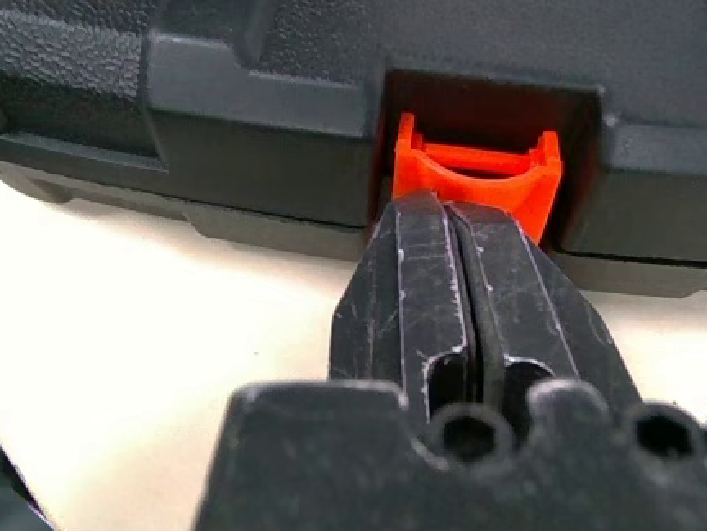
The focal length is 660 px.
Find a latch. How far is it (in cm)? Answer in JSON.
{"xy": [472, 166], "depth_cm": 10.0}
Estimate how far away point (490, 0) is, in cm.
10.8
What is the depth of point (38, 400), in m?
0.13
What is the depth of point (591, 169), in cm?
10.1
